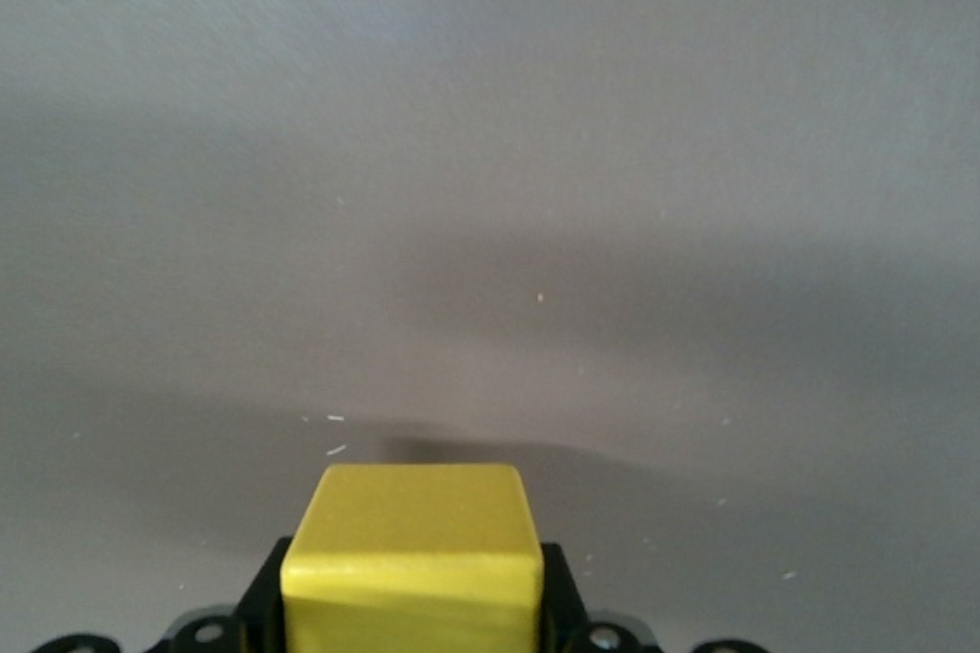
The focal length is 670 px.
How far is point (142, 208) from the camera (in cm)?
18.9
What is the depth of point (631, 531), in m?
0.210
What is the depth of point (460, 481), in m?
0.165
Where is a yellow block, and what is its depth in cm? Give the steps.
Pixel: (413, 558)
Edge pixels: (286, 605), (538, 605)
Size in the image = 538 - 286 = 252 px
True size ≈ 5.0 cm
Distance = focal length · true size / size in the image = 670 · 5.0 / 252 = 13.3 cm
